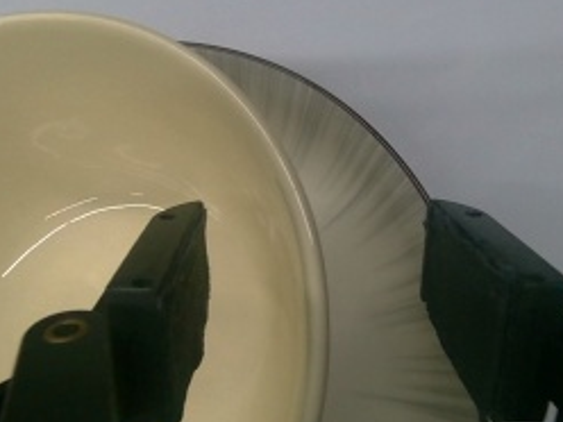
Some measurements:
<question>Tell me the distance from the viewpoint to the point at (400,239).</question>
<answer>The camera is 12.3 cm from the point at (400,239).</answer>
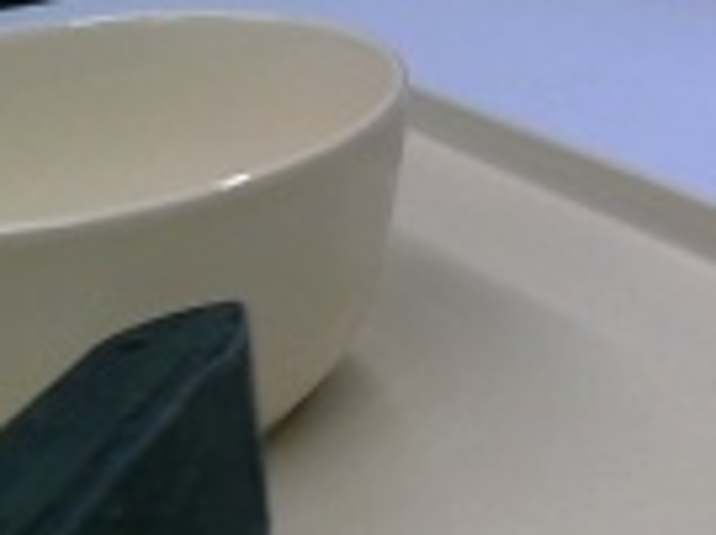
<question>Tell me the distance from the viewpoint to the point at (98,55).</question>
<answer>The camera is 27.8 cm from the point at (98,55).</answer>
